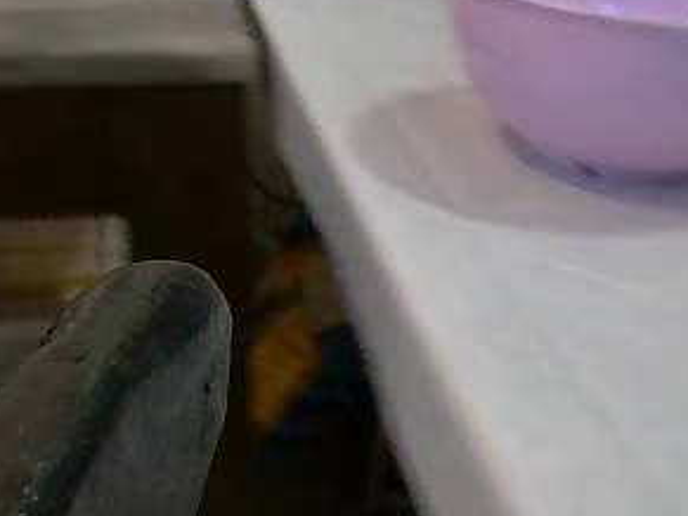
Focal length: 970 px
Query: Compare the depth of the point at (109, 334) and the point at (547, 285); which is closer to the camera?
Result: Of the point at (109, 334) and the point at (547, 285), the shallower in depth is the point at (109, 334).
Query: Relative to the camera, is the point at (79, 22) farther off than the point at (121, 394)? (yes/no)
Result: yes
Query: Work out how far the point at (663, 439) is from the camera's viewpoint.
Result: The scene depth at the point at (663, 439) is 19.5 centimetres.
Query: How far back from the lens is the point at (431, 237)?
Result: Looking through the camera, the point at (431, 237) is about 27.3 centimetres away.
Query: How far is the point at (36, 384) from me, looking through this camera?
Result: Measured from the camera, the point at (36, 384) is 7.6 centimetres away.
